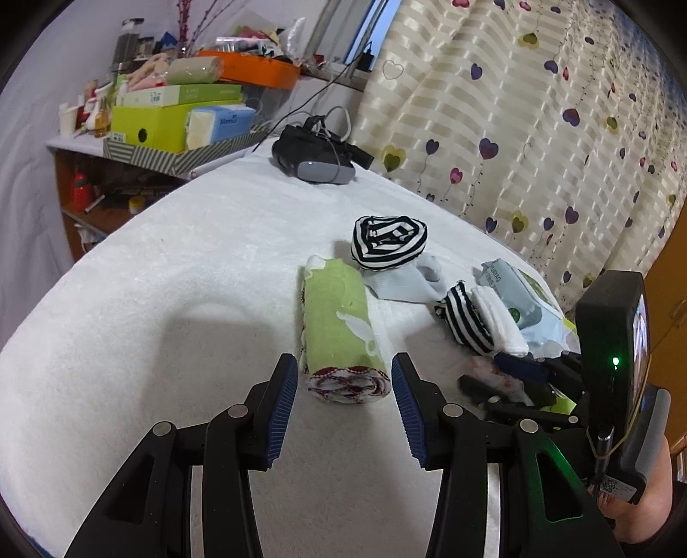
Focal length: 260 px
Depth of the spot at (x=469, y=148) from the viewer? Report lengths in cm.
Maybe 61.5 cm.

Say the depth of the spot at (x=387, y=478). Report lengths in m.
The depth is 0.133 m.

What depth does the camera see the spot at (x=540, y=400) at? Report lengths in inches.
Maybe 7.2 in.

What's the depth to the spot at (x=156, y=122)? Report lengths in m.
It's about 0.271 m away.

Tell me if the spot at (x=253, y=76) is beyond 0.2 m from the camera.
Yes

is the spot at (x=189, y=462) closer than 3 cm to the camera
No

